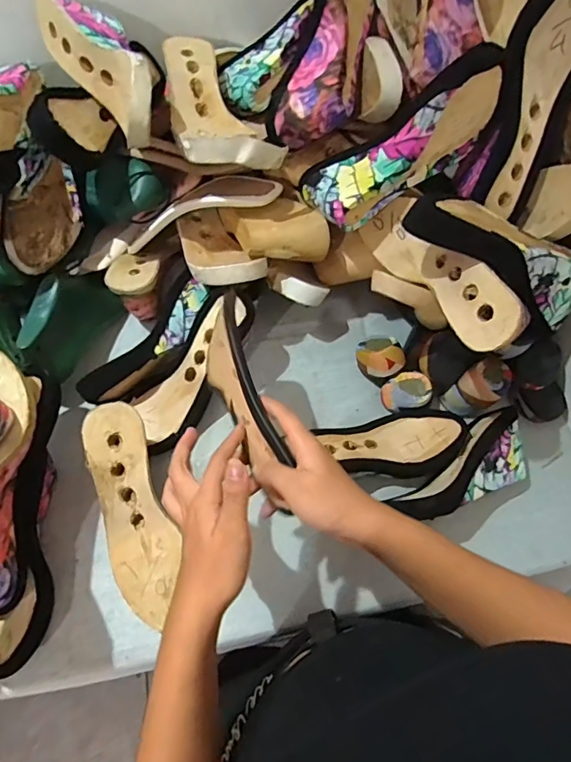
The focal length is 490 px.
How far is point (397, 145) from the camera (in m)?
0.482
